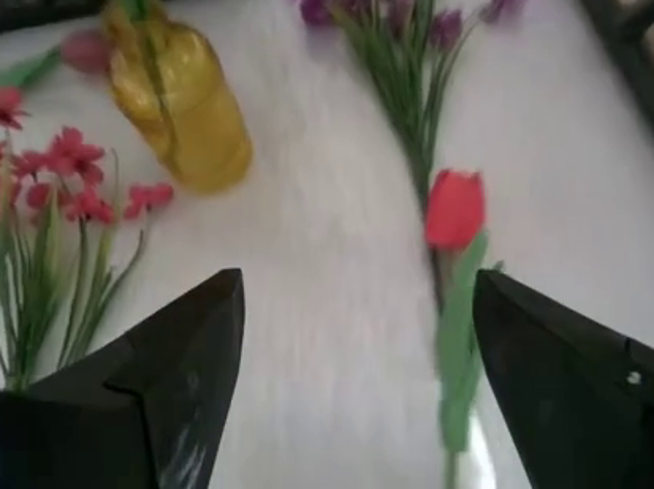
| forward gap from the jaw tips along the gripper's axis to the red tulip at <453, 208> | 17.5 cm |
| the red tulip at <453, 208> L/R of the jaws | Right |
